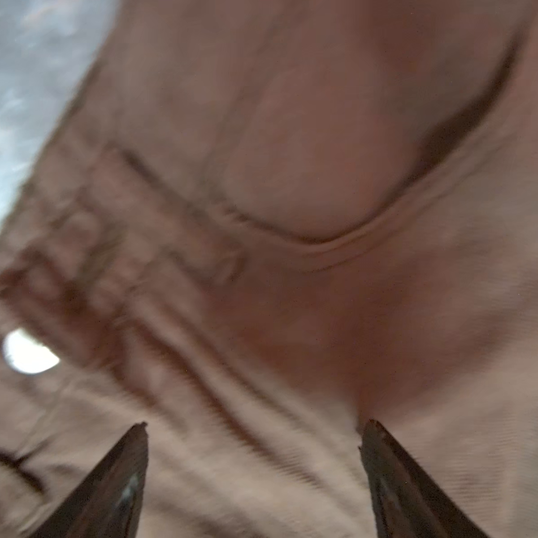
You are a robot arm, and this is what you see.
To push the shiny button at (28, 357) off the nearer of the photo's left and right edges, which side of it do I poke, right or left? Right
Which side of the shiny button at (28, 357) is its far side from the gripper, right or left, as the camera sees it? Left
